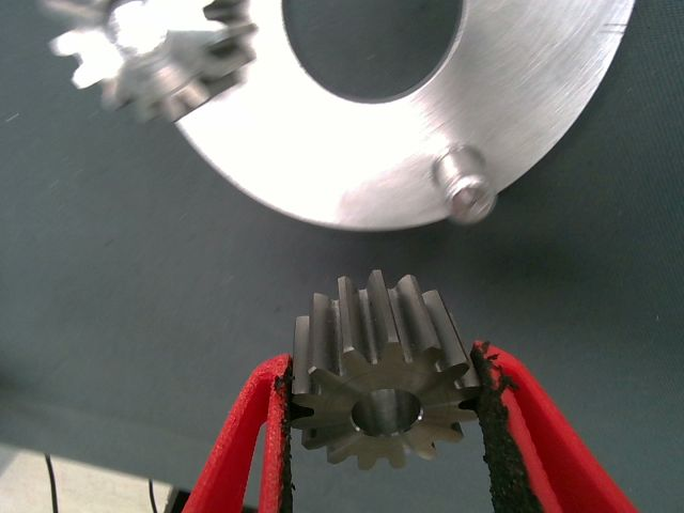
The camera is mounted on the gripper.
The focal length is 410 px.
(1) Is the gear less broad than 7.3 centimetres? Answer yes or no.
Solution: Yes.
(2) To get the round silver plate at <333, 160> onto the gear, is the required image direction down or up?
Solution: Down.
(3) From the camera's viewpoint, does the gear sit closer or farther than the round silver plate at <333, 160>?
Solution: Closer.
